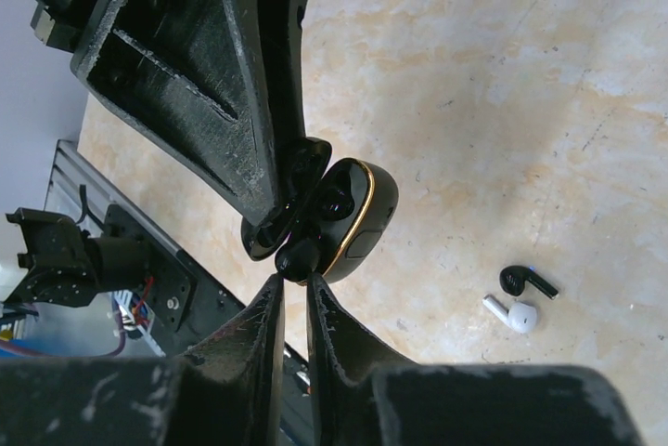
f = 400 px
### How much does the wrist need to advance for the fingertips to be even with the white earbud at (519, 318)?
Looks like 28 mm.

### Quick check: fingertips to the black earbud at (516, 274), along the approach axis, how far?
It's 49 mm.

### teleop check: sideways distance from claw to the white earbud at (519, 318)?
Close to 127 mm right.

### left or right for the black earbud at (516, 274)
Hmm, right.

